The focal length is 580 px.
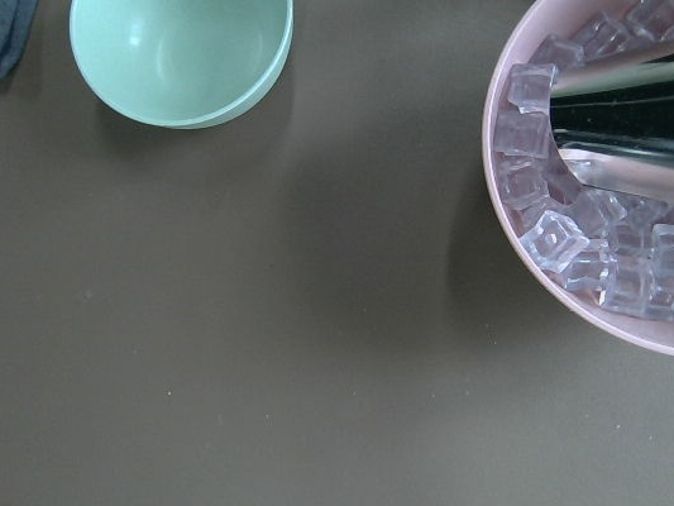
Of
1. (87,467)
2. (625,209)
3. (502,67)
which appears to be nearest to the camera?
(502,67)

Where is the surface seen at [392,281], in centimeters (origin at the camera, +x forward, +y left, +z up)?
(36.5, -3.5, -1.8)

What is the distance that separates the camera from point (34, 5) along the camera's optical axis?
41.6 centimetres

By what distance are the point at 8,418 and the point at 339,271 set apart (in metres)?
0.239

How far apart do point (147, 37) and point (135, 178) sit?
9.3 cm

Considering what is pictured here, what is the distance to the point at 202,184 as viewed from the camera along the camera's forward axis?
389 mm

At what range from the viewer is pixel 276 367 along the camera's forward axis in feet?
1.217

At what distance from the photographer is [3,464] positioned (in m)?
0.391

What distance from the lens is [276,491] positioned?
1.194 ft

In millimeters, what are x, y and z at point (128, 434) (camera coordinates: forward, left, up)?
(381, 133, -116)

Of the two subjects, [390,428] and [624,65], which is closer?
[624,65]

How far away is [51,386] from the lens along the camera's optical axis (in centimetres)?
39.1

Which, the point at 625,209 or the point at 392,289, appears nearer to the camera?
the point at 625,209

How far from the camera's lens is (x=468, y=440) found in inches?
13.79

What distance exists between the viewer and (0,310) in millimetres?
401

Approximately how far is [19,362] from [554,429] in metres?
0.344

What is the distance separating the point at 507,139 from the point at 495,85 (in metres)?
0.041

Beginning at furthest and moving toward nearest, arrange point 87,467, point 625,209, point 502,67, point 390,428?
point 87,467
point 390,428
point 625,209
point 502,67

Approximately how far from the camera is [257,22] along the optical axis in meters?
0.380

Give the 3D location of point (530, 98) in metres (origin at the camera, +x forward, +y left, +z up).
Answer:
(0.287, -0.096, 0.077)

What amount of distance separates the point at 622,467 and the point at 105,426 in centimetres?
31.8

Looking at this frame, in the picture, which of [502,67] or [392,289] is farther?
[392,289]

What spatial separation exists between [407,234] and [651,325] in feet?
0.478
